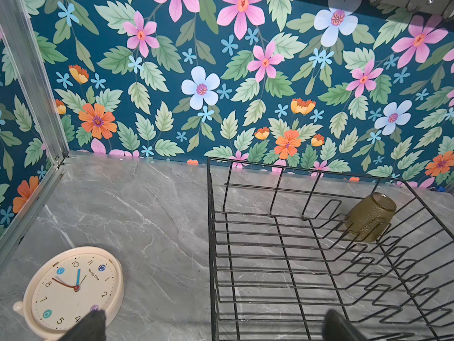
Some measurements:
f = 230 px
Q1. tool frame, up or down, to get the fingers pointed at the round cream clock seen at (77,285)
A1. down

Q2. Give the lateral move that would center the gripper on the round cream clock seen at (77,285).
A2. left 19.8 cm

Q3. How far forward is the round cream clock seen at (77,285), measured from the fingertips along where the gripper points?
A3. 18.4 cm

